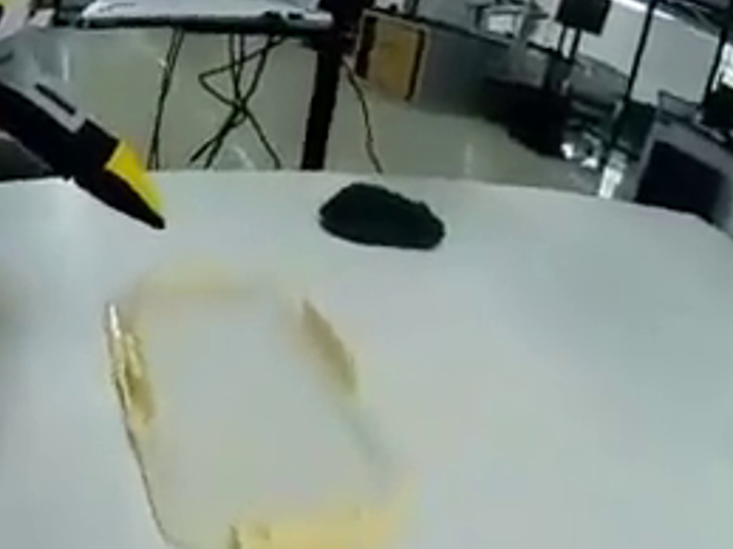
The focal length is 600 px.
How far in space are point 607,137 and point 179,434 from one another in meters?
5.312

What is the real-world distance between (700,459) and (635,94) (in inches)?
216.08

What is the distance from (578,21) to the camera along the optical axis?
4.221 m

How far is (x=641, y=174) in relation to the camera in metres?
4.098

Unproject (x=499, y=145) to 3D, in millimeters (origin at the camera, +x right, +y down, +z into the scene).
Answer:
(1030, -996, 4433)

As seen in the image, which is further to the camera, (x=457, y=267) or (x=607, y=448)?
(x=457, y=267)

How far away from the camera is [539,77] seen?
499.6cm

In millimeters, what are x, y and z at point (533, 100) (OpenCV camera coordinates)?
(1485, -1540, 4948)

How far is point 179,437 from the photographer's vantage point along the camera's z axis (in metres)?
0.247

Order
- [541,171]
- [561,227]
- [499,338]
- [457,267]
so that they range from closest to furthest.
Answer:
[499,338]
[457,267]
[561,227]
[541,171]

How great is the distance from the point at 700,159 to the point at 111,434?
4.229 m

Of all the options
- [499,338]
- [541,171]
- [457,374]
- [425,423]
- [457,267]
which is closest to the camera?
[425,423]

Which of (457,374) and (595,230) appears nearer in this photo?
(457,374)

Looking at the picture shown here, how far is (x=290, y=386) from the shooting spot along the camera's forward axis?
298 millimetres

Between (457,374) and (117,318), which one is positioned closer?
(117,318)

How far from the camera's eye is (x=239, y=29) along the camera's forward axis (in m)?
0.587

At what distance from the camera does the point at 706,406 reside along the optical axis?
1.290 feet

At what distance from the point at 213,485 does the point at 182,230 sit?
0.787 feet

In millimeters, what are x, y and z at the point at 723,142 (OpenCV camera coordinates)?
(2440, -968, 3478)

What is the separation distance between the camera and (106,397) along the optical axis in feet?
0.847

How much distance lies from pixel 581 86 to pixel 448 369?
5.260 metres

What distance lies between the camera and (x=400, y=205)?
0.488 meters

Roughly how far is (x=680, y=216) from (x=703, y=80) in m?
4.655
